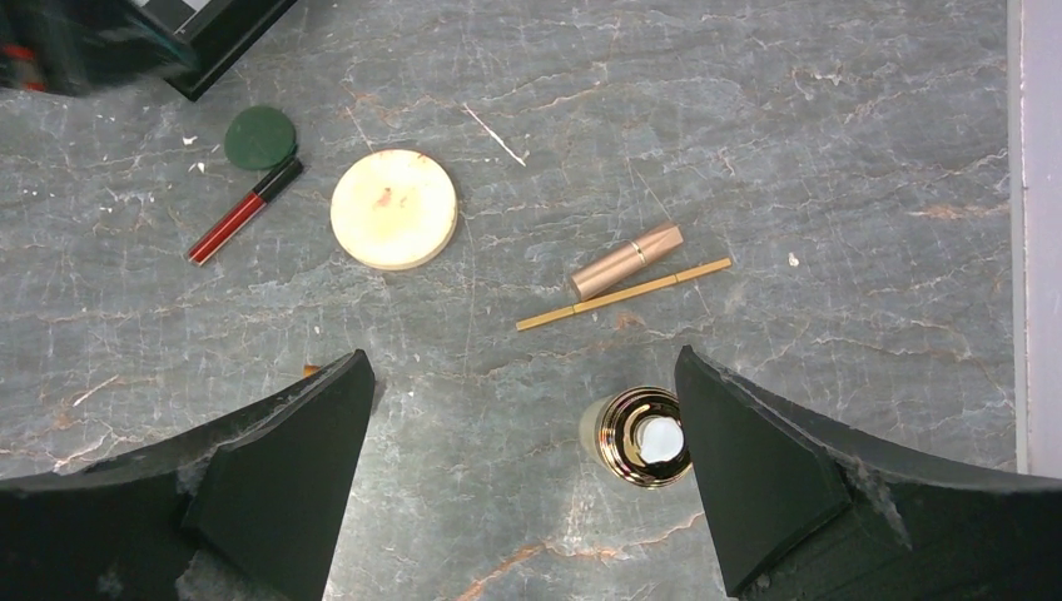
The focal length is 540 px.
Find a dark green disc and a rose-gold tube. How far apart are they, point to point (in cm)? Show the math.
Dark green disc: pixel (259, 137), depth ≈ 39.7 cm
Rose-gold tube: pixel (643, 251), depth ≈ 36.0 cm
Difference across the image ≈ 28.8 cm
Depth difference = 39.7 − 36.0 = 3.7 cm
Distance = √(difference across the image² + depth difference²) = √(28.8² + 3.7²) = 29.0 cm
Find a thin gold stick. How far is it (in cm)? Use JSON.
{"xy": [716, 266], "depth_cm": 37.1}
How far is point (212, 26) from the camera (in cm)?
38.8
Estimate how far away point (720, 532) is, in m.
0.117
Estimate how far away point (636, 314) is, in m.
0.368
